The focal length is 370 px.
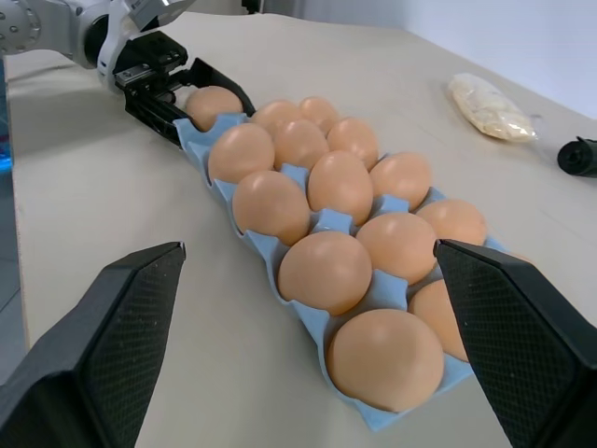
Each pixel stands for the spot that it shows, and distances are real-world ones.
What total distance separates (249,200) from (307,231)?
0.040 metres

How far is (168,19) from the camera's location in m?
0.283

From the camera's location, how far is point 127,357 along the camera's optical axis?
6.7 centimetres

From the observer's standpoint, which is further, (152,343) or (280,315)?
(280,315)

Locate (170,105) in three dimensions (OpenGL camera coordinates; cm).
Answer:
(-9.6, 9.2, -28.6)

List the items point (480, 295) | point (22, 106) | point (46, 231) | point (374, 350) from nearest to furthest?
point (480, 295) < point (374, 350) < point (46, 231) < point (22, 106)

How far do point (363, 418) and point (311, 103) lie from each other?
24.0 cm

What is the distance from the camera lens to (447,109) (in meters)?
0.481

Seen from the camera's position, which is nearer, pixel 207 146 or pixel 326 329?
pixel 326 329

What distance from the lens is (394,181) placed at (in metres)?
0.256

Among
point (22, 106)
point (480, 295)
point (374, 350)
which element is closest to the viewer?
point (480, 295)

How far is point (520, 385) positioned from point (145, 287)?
0.074 m

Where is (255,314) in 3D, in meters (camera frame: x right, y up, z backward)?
(-0.021, -0.050, -0.203)

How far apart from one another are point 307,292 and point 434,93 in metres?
0.443

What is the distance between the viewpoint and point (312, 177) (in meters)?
0.244

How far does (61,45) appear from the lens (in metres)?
0.291

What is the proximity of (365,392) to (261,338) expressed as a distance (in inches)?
2.46

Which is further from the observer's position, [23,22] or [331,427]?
[23,22]

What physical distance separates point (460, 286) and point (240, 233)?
0.490 feet

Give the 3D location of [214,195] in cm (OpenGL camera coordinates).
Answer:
(-5.8, 2.0, -26.9)

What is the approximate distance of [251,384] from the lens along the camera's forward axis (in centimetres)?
17.4

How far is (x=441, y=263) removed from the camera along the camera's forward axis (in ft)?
0.337

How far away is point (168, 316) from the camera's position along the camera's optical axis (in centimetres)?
9.1
